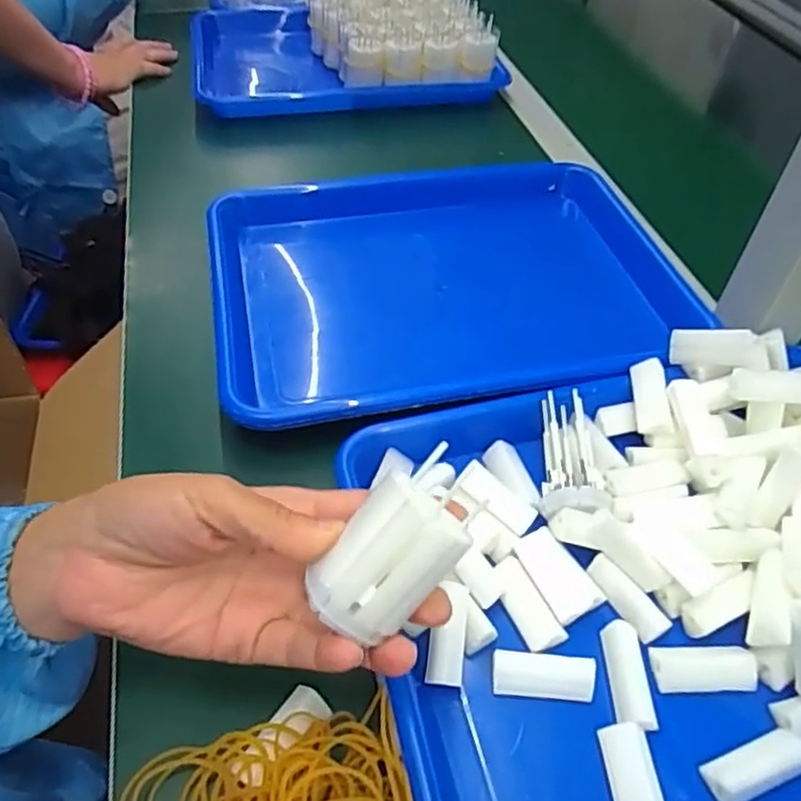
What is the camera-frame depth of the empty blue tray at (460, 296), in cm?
50.8
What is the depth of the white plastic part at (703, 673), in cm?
31.9
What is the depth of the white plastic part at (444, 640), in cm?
31.5
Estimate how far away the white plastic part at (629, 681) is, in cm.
31.2
